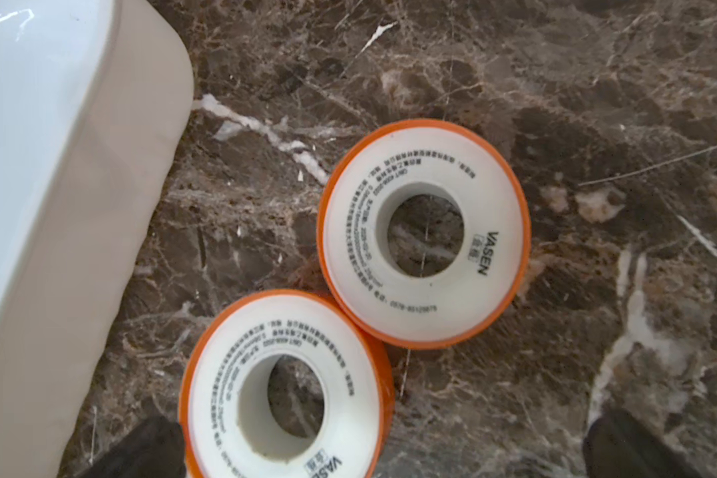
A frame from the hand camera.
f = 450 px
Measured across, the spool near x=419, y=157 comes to 7.2 centimetres.
